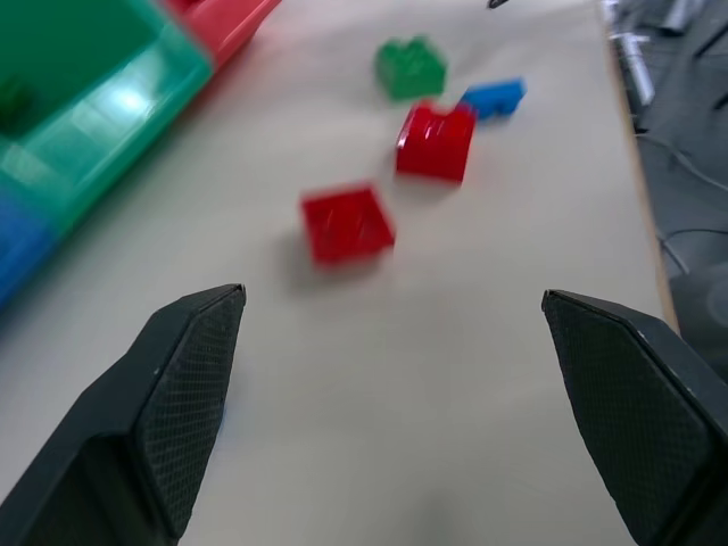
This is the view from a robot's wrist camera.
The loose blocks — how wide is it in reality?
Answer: Around 3.3 centimetres, I'd say.
